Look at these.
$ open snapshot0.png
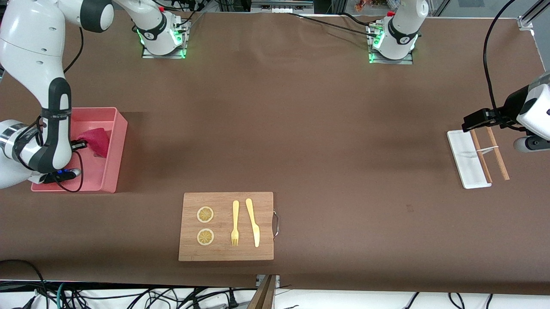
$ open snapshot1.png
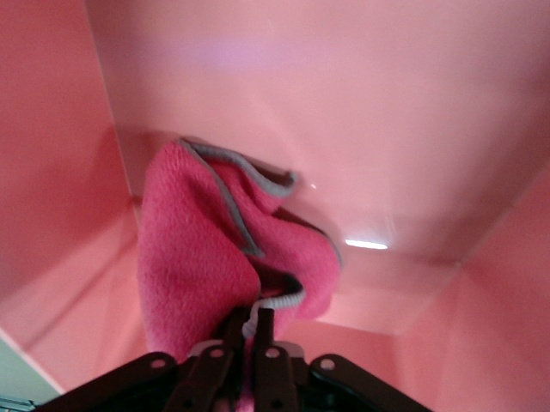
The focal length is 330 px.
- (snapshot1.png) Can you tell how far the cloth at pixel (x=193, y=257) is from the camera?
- Roughly 15.5 centimeters.
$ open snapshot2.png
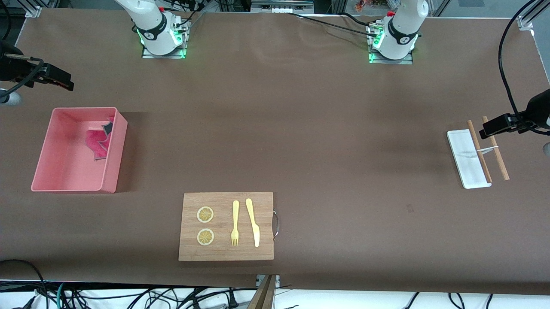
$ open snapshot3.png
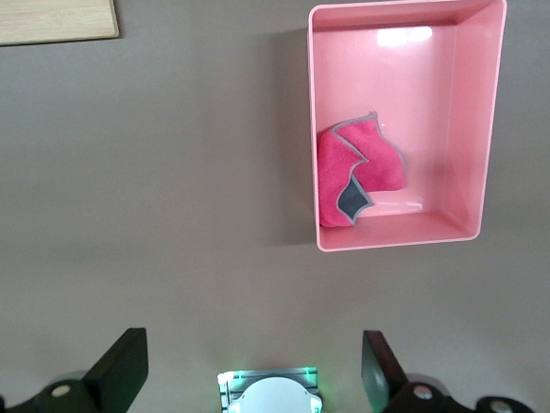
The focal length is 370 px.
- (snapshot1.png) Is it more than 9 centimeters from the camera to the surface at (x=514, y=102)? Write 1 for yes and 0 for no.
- 1
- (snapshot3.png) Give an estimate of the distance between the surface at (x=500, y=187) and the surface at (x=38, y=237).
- Roughly 78.4 centimeters.
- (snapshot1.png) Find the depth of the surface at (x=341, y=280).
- Roughly 24.4 centimeters.
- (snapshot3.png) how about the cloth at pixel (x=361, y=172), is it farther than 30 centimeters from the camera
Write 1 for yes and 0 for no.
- 1
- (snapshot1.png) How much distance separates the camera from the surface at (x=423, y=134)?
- Roughly 15.6 centimeters.
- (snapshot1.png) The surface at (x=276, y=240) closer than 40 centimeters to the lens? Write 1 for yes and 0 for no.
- 1
